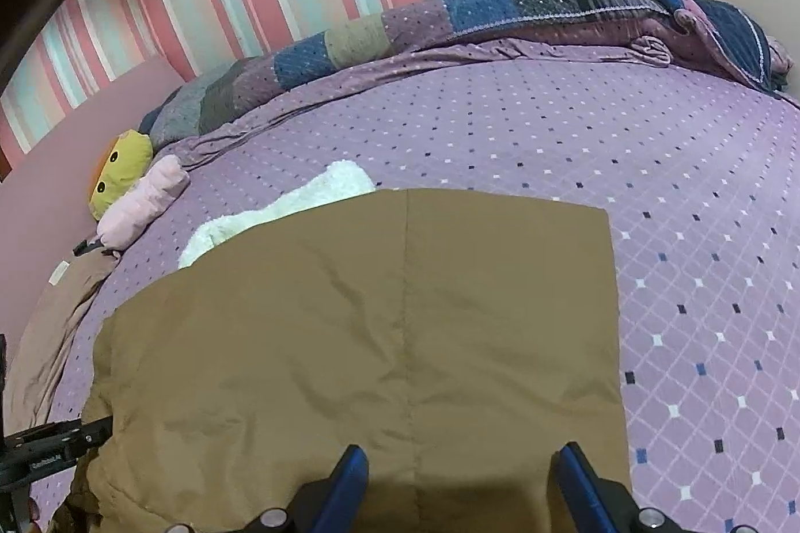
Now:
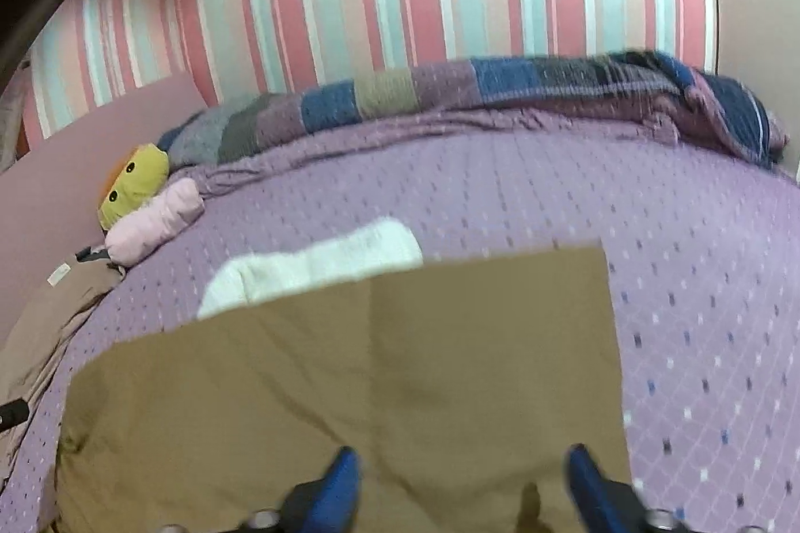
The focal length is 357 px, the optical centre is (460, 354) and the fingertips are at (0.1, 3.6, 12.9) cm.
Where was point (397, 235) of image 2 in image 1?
[349, 175]
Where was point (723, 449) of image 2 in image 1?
[699, 383]
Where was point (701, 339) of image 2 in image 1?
[681, 259]
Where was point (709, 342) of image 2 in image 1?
[689, 262]
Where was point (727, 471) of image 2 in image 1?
[703, 407]
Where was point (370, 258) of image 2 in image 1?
[319, 199]
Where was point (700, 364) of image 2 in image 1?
[677, 286]
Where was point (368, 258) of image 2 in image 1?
[318, 199]
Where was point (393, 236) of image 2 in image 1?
[345, 176]
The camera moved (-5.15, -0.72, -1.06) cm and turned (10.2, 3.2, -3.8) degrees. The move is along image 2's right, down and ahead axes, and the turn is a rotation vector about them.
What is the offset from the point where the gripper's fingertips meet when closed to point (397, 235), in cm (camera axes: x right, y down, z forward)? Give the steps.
Same point in image 1: (349, 175)
Lens distortion: too large to triangulate
Depth ~ 30.9 cm
Right of the camera ~ -5.8 cm
Down from the camera ~ -10.9 cm
Offset = (right, down, depth) - fingertips = (-5.8, -10.9, 30.9) - (0.1, 3.6, 12.9) = (-5.9, -14.5, 18.0) cm
Between the fingers? no
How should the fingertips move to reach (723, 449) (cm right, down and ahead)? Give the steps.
Same point in image 1: (699, 383)
Lens distortion: too large to triangulate
Depth ~ 19.6 cm
Right of the camera ~ 18.7 cm
Down from the camera ~ 6.8 cm
Offset = (right, down, depth) - fingertips = (18.7, 6.8, 19.6) - (0.1, 3.6, 12.9) = (18.6, 3.2, 6.7) cm
Between the fingers? no
